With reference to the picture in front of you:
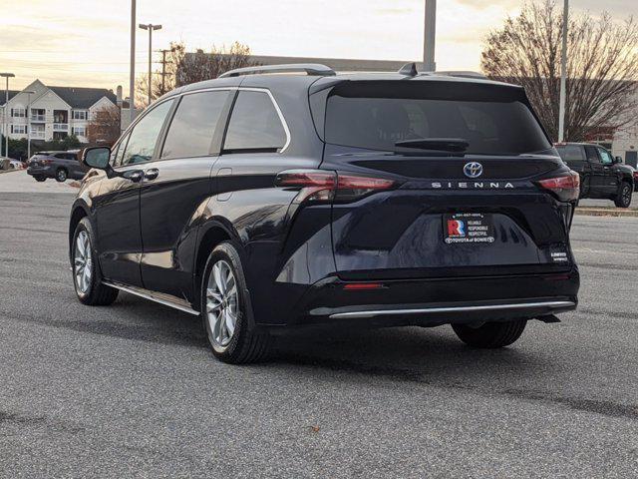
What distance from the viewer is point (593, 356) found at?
6.90m

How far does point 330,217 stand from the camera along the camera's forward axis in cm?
578

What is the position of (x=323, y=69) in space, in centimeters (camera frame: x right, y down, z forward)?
(3, -106, 650)

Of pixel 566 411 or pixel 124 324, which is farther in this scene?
pixel 124 324

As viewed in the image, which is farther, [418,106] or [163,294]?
[163,294]

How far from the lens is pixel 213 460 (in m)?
4.48

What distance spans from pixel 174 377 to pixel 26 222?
14.8 m

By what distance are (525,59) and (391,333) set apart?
143ft

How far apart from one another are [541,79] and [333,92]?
149 ft

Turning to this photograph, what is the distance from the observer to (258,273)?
20.0 feet

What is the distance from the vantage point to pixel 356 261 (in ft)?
19.0

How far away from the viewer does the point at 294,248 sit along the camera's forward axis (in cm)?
589

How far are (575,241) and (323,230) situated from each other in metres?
11.8

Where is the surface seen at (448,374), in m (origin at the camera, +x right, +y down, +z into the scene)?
(0.78, 0.81, 6.29)

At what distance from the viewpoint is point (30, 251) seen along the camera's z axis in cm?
1379

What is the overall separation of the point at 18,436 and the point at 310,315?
176 cm

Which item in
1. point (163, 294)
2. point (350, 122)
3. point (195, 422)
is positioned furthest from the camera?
point (163, 294)

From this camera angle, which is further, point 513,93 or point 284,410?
point 513,93

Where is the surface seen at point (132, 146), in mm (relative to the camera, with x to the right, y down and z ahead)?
(-1510, -753, 8438)

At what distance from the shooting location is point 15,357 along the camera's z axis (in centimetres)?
671

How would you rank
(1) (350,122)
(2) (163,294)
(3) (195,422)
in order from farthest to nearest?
(2) (163,294)
(1) (350,122)
(3) (195,422)

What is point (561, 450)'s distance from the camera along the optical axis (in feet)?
15.2

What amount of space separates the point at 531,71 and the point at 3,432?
1852 inches
